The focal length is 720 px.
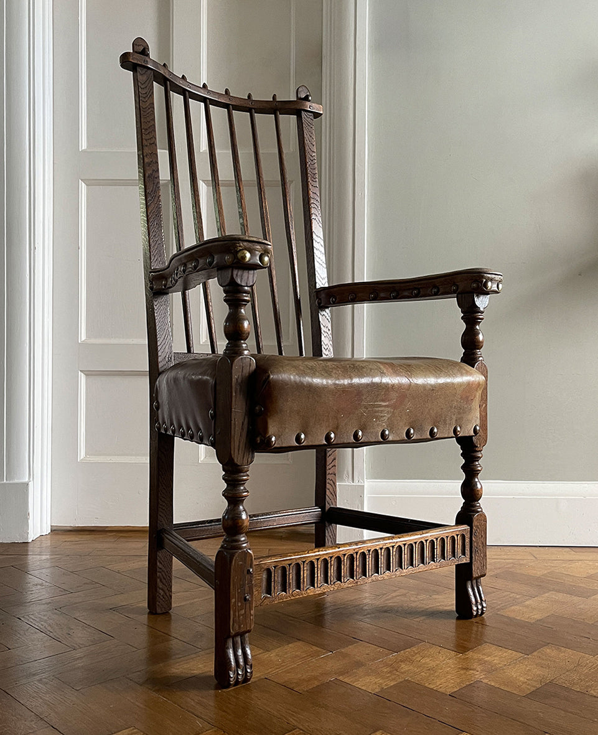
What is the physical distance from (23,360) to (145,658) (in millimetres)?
1139

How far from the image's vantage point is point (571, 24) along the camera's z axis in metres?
2.02

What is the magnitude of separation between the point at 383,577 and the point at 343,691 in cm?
22

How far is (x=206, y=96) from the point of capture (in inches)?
61.0

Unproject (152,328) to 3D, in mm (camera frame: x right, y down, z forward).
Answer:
(-282, -74, 1386)

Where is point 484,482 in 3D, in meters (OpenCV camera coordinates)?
(0.52, 0.32, 2.03)

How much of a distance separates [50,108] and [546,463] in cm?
180

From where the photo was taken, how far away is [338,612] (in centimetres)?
144

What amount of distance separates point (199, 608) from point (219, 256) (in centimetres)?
78

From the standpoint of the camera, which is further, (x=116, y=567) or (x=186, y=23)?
(x=186, y=23)

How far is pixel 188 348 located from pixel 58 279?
92cm

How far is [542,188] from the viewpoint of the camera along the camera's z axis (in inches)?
80.3

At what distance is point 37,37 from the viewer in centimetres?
210

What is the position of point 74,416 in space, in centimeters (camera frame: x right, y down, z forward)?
(-68, 15, 219)

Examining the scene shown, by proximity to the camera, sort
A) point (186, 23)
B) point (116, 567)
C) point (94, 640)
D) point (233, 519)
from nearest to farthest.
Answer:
point (233, 519) < point (94, 640) < point (116, 567) < point (186, 23)

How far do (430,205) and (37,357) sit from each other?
122 cm

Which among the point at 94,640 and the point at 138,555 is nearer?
the point at 94,640

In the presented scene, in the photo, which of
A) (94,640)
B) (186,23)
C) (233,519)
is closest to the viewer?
(233,519)

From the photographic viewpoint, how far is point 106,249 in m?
2.19

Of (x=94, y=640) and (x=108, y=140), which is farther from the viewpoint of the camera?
(x=108, y=140)

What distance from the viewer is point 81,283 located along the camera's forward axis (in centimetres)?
219

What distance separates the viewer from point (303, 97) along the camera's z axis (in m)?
1.69

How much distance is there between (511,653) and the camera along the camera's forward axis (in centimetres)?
122
